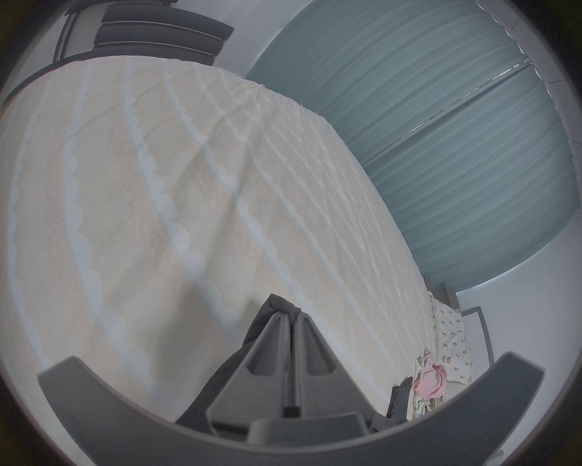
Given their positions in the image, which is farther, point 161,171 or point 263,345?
point 161,171

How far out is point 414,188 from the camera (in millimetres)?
1078

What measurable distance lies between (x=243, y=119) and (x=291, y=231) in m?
0.24

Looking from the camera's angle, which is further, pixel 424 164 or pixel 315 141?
pixel 424 164

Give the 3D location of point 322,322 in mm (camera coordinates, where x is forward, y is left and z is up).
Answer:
(177, -39, -112)

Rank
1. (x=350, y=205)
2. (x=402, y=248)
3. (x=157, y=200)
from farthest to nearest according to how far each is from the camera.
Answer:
(x=402, y=248), (x=350, y=205), (x=157, y=200)

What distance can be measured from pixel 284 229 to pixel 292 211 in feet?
0.12

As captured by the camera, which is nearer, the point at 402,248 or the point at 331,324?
the point at 331,324

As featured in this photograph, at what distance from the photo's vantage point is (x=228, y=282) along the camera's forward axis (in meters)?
0.13

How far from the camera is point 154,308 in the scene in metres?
0.08

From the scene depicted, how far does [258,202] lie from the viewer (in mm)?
190

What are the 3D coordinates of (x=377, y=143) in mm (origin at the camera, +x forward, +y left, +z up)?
(1085, -713, 735)

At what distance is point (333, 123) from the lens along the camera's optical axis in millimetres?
1205

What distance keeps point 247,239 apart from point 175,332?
0.344 feet

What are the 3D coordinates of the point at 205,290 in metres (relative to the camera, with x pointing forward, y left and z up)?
(0.112, 0.068, -0.045)

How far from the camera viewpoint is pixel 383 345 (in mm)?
249

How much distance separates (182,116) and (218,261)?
216mm

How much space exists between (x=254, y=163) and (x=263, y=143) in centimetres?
7.5

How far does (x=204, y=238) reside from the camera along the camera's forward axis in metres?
0.13

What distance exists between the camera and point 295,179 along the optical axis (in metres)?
0.28

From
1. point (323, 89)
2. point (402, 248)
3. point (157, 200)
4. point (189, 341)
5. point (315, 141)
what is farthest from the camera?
point (323, 89)

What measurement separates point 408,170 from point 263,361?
1505 millimetres

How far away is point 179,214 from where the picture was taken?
119 millimetres
